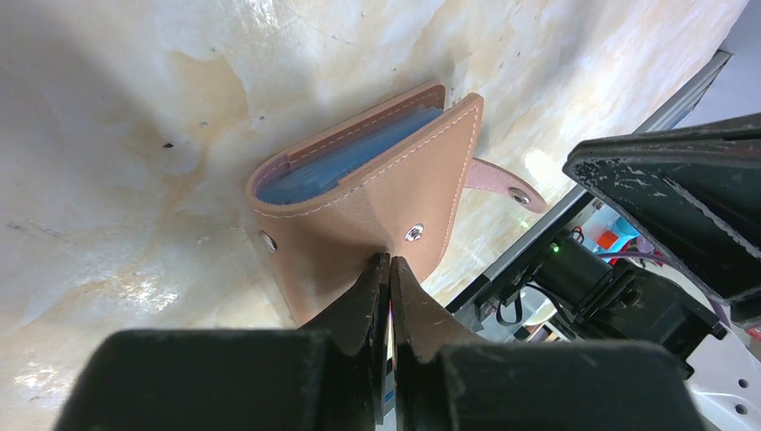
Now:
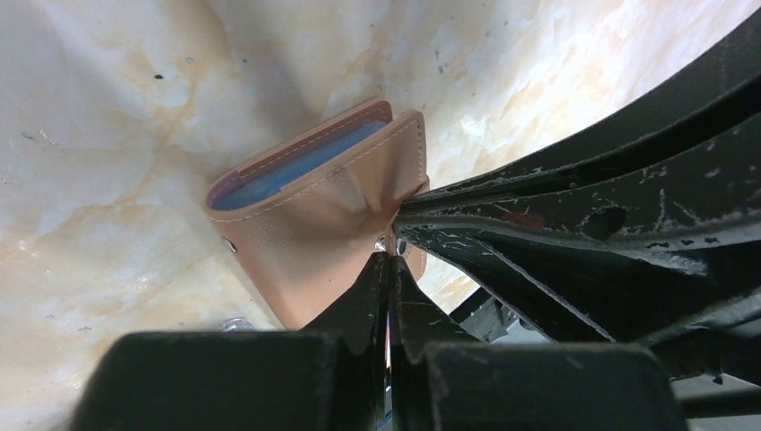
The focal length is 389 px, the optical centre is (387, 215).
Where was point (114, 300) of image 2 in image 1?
hidden
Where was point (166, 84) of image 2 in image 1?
[175, 152]
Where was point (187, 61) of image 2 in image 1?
[200, 126]
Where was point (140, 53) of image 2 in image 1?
[148, 123]
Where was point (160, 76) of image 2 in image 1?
[169, 145]
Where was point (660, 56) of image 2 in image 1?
[643, 70]
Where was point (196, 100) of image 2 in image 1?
[208, 163]
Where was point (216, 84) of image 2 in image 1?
[230, 145]
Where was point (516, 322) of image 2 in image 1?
[491, 318]
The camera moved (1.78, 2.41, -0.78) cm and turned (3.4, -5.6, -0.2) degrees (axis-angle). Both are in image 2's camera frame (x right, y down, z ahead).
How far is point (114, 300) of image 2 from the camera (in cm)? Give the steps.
Same point in image 1: hidden, so can't triangulate
Depth by eye ≈ 12.4 cm
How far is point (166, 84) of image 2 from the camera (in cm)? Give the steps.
Same point in image 1: (175, 152)
Lens distortion: small
Corrected for the turn = (175, 152) rotated by (-3.4, 5.6, 0.2) degrees = (224, 177)
Parallax in y = 177 - 84 = 93 px
Pixels from centre = 177 - 215 = -38 px
Depth = (focal length * move down - pixels from centre * move ahead) / parallax = (389 * 2.41 - (-38) * (-0.78)) / 93 = (937.49 - 29.64) / 93 = 907.85 / 93 = 9.8 cm
